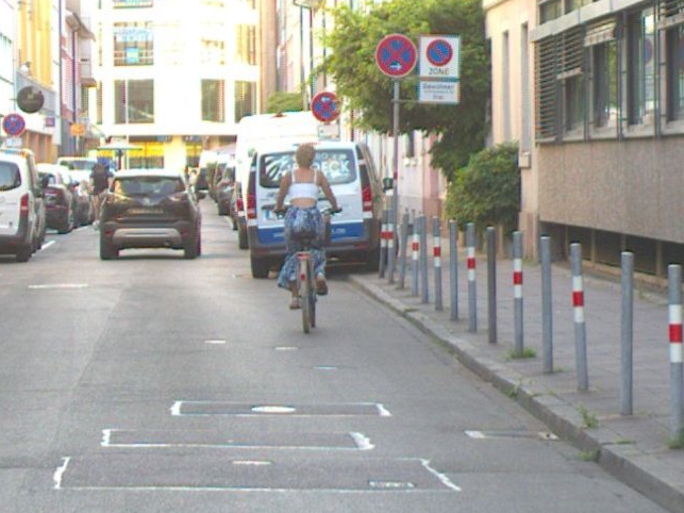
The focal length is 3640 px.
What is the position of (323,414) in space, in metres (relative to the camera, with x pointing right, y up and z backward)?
(-0.11, -0.99, -22.97)

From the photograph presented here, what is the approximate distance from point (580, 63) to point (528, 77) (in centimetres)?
760

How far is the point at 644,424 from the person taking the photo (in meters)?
20.9

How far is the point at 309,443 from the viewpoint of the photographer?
20.5m

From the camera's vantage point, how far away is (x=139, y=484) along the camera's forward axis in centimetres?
1780

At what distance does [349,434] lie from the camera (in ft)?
69.3

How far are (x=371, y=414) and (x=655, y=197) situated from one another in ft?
61.5

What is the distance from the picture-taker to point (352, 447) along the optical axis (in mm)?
20292

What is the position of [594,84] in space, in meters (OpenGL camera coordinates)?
(3.32, 2.25, -47.96)

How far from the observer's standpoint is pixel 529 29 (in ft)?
191

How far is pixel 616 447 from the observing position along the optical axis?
20264 millimetres

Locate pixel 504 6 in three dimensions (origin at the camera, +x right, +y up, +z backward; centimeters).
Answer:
(271, 414, -6087)

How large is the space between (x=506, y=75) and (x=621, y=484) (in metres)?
42.1

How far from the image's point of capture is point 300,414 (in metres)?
23.0

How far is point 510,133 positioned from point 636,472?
42.2 meters

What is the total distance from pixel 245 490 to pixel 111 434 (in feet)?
10.4

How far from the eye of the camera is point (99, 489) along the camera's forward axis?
17.6 meters
